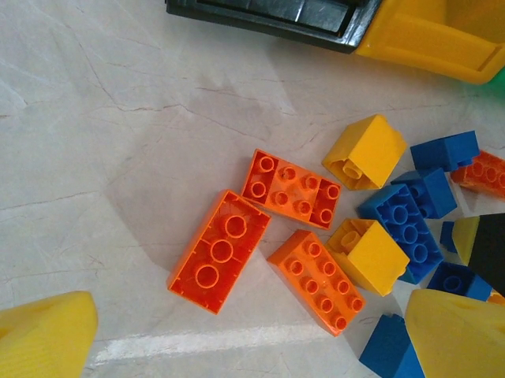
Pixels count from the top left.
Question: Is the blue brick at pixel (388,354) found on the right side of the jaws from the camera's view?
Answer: yes

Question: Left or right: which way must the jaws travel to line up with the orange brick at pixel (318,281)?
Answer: right

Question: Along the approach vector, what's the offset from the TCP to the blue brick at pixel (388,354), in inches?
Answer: 2.7 inches

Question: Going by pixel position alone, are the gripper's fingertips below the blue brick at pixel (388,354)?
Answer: no

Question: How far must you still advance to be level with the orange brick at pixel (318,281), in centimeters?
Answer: 8.1 centimeters

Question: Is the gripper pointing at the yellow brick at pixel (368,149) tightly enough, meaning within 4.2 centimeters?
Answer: no

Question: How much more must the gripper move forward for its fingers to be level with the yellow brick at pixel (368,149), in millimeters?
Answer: 120 millimeters

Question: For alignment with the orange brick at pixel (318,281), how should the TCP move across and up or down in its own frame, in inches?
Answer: 1.7 inches right, 2.6 inches down

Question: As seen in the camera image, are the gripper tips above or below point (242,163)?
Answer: below

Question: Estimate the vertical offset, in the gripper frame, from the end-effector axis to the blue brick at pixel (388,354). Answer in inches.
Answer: 4.6 inches down

